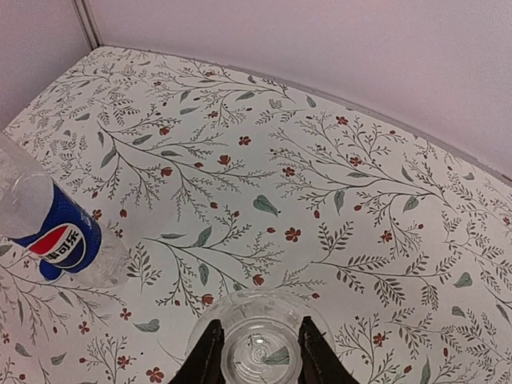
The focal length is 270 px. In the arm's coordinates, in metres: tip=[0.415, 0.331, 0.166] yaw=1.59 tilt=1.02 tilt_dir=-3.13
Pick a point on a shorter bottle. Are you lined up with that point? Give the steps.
Shorter bottle: at (42, 219)
Going straight down, the gripper lands at: (260, 340)
Gap right in the picture ≈ -0.138 m
Gap up in the picture ≈ 0.055 m
Picture right, in the arm's axes = (cos(yaw), sin(yaw)) = (cos(1.59), sin(1.59)) = (-0.019, 1.000)
Picture up, in the arm's axes = (-sin(yaw), cos(yaw)) = (-1.000, -0.019)
Move = gap right × picture right + gap up × picture up = -0.138 × (-0.019, 1.000) + 0.055 × (-1.000, -0.019) = (-0.052, -0.139) m
Target = tip + move = (0.415, 0.331) + (-0.052, -0.139) = (0.363, 0.192) m
Distance to move = √((-0.052)² + (-0.139)²) = 0.148 m
Lined up (within 0.02 m)? 0.148 ≥ 0.02, so no
